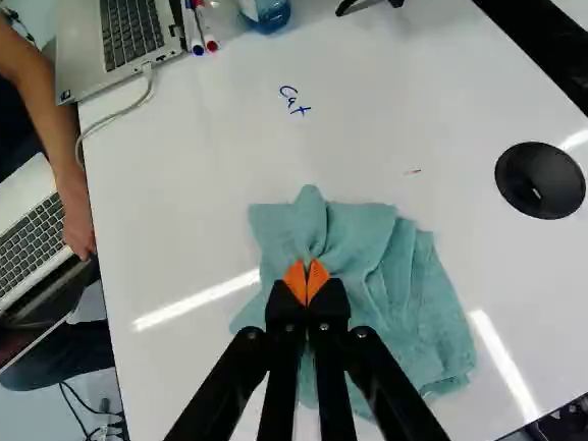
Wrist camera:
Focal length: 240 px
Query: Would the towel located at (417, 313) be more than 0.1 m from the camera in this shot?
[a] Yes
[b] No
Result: [a] Yes
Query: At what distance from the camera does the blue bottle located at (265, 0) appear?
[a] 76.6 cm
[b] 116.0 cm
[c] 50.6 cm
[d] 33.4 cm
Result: [d] 33.4 cm
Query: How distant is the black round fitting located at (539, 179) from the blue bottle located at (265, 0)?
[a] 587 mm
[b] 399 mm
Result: [b] 399 mm
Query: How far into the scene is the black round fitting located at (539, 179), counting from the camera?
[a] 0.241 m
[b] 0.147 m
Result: [a] 0.241 m
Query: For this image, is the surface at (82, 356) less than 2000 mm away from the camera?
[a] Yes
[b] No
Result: [a] Yes
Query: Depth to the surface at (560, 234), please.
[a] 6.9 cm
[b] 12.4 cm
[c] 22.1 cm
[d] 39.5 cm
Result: [c] 22.1 cm
